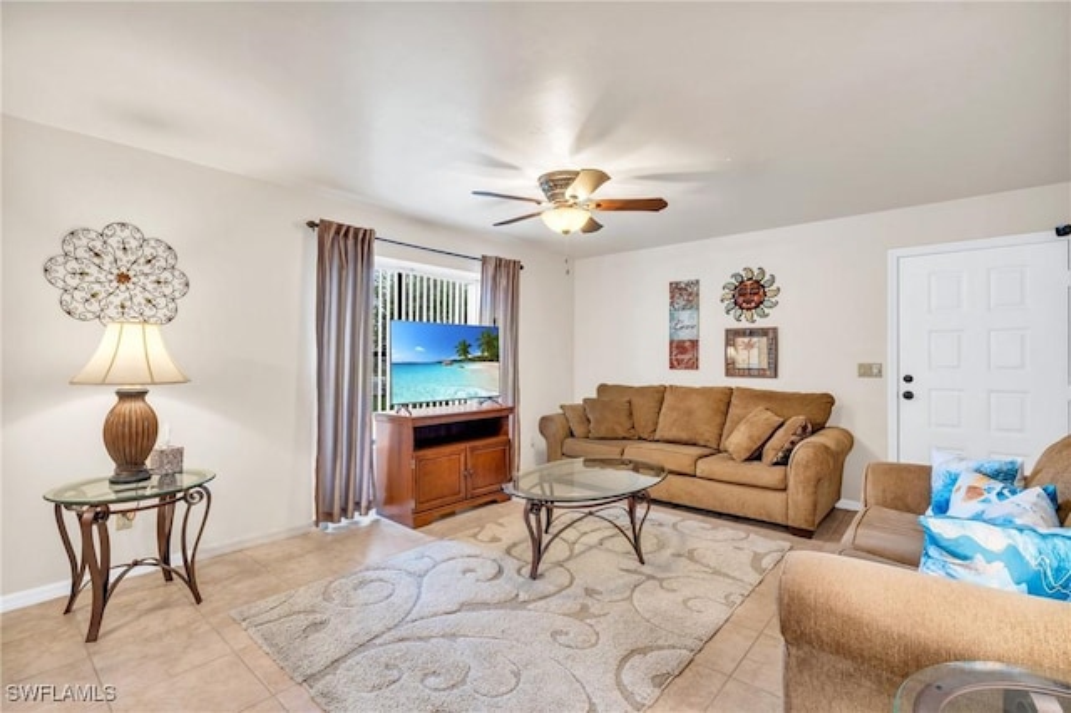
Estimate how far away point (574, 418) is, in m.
4.78
